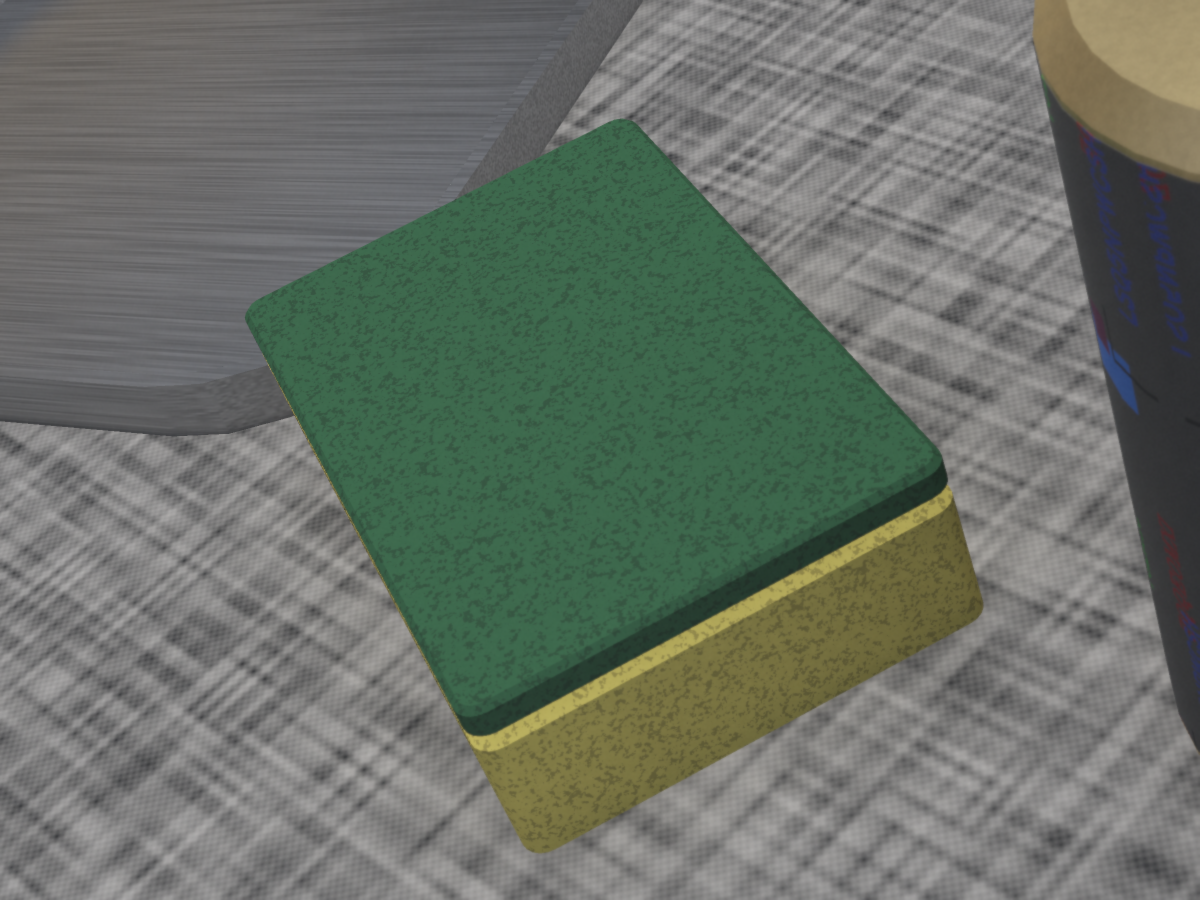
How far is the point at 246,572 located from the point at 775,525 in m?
0.113

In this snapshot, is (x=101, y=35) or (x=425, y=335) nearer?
(x=425, y=335)

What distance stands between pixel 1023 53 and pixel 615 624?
6.84 inches

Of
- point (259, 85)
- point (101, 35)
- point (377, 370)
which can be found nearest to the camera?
point (377, 370)

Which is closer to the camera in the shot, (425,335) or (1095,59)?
(1095,59)

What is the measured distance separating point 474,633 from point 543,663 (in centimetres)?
1.3

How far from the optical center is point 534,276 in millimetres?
368

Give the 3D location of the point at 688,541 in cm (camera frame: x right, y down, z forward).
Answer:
(1.2, 1.2, 31.3)

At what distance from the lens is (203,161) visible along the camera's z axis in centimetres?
48.5

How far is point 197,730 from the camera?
0.363 meters

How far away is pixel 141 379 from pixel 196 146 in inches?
3.54

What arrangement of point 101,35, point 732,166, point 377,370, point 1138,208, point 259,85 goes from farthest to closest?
point 101,35
point 259,85
point 732,166
point 377,370
point 1138,208

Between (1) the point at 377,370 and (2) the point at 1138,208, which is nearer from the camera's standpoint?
(2) the point at 1138,208

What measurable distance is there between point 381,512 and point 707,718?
0.057 m

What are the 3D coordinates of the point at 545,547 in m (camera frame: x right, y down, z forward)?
(-0.007, 0.013, 0.321)

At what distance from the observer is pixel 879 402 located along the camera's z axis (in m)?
0.322

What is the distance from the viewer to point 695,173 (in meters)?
0.433

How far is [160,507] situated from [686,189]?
4.30 inches

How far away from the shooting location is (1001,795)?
1.008 feet

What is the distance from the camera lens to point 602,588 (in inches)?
12.26

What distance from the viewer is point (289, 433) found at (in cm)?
41.2

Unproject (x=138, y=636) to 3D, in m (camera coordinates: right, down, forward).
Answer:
(-0.075, 0.031, 0.384)

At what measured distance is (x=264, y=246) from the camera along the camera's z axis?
1.488 feet
